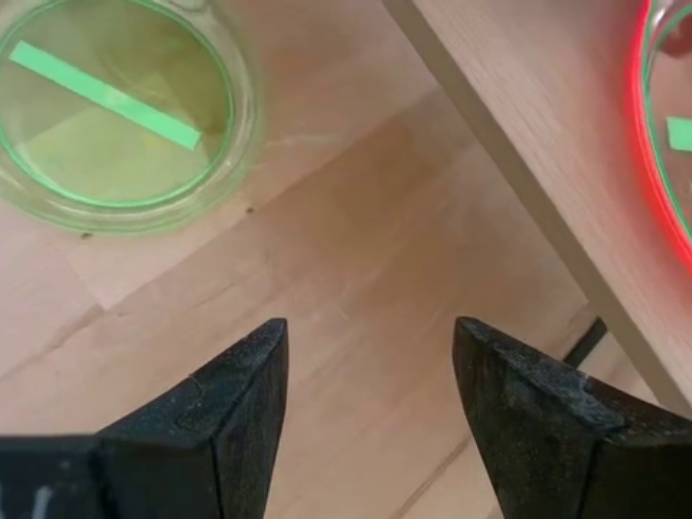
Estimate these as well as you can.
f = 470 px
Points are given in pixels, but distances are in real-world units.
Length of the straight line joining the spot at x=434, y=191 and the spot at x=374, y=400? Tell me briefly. They're about 13.8 centimetres apart.
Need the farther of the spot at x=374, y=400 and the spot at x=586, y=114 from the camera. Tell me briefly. The farther one is the spot at x=374, y=400.
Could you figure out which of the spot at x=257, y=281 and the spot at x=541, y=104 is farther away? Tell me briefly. The more distant is the spot at x=257, y=281.
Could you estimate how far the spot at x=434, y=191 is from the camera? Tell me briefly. Approximately 30.8 centimetres.
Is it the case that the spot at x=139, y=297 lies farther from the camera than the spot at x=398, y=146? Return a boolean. False
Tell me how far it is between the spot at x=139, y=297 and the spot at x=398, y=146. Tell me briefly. Just about 18.1 centimetres.
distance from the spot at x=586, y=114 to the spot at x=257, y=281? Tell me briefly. My estimate is 17.6 centimetres.
